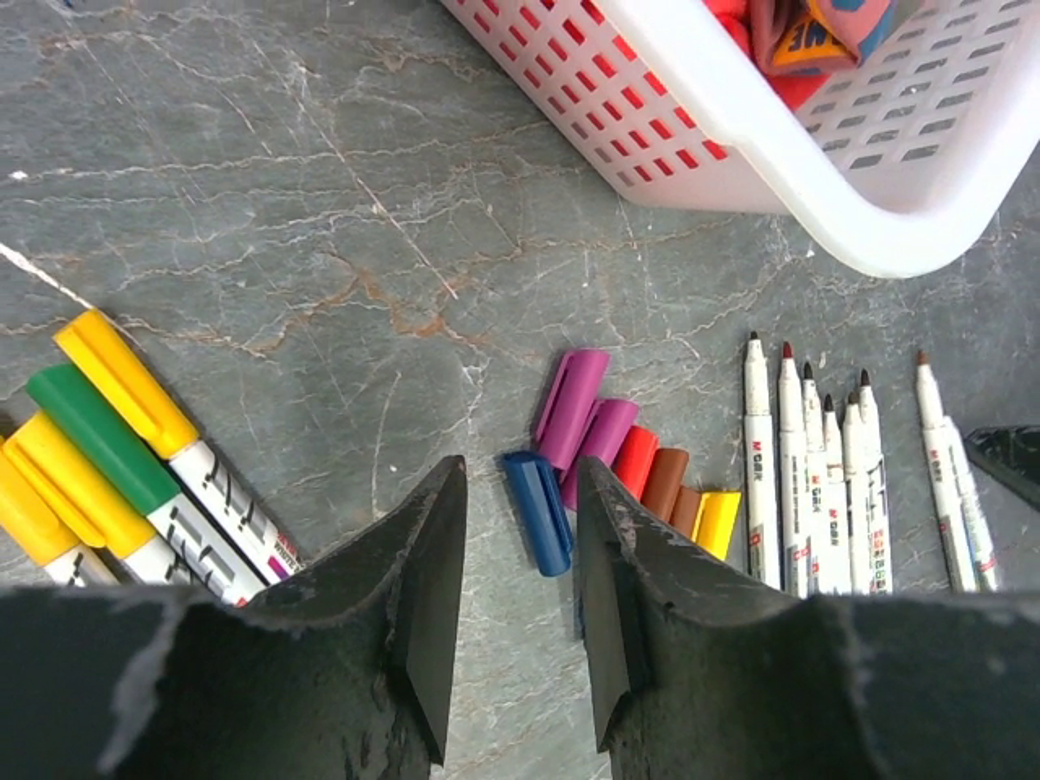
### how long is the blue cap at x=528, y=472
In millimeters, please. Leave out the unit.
41

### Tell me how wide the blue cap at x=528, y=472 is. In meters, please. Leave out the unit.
0.014

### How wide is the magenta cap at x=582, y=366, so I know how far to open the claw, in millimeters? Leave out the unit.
15

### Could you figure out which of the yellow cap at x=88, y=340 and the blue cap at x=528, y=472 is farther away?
blue cap

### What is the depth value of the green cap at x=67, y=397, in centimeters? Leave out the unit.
15.0

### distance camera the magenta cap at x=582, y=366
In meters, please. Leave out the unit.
0.209

